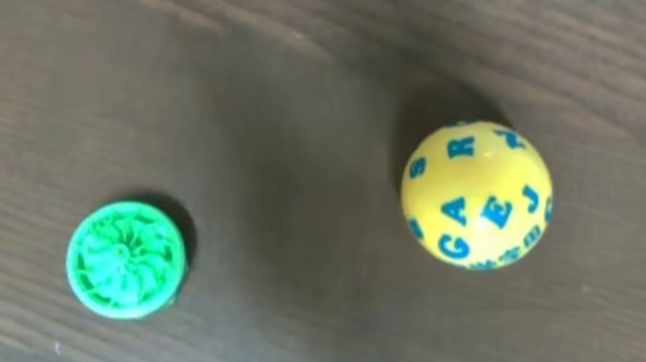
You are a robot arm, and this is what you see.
How wide is the green disc toy where the fingers would close on it?
approx. 0.053 m
teleop here, will the yellow lettered ball fit between the pads at 0.03 m open? Reply YES or NO.
NO
distance camera the yellow lettered ball
approx. 0.261 m
